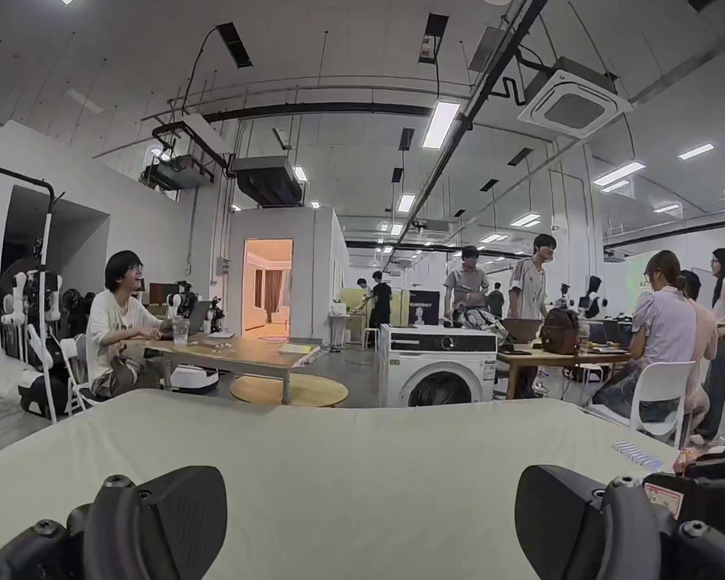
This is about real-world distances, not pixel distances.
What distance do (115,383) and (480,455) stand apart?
1789 mm

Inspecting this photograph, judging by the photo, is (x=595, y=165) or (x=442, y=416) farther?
(x=595, y=165)

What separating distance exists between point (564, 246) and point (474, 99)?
162.10 inches

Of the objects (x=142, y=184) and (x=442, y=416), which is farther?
(x=142, y=184)

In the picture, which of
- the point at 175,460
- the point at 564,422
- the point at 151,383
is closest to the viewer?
the point at 175,460

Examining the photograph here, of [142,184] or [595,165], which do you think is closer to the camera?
[142,184]

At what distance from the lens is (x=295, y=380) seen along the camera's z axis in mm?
2069

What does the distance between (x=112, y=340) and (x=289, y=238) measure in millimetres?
5494

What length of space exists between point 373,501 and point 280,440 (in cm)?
38.0

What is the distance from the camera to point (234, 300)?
628.0 cm

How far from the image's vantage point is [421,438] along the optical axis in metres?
0.840

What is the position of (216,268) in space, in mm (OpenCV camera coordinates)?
(-3067, -512, 5901)

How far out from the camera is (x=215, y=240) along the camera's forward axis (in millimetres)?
5850

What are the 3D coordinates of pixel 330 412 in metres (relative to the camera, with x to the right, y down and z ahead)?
(-0.123, 0.467, 1.078)

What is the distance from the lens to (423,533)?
40.0 centimetres

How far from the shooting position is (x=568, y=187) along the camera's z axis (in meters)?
5.701

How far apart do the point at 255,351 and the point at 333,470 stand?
2.788 feet

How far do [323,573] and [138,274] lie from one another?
1.806 metres

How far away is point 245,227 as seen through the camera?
6374 millimetres

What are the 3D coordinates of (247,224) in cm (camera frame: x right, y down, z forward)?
(-256.5, -150.6, 638.5)

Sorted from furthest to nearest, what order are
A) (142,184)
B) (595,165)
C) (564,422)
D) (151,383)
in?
1. (595,165)
2. (142,184)
3. (151,383)
4. (564,422)

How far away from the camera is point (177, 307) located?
2599 millimetres

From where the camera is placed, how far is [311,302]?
645.2cm
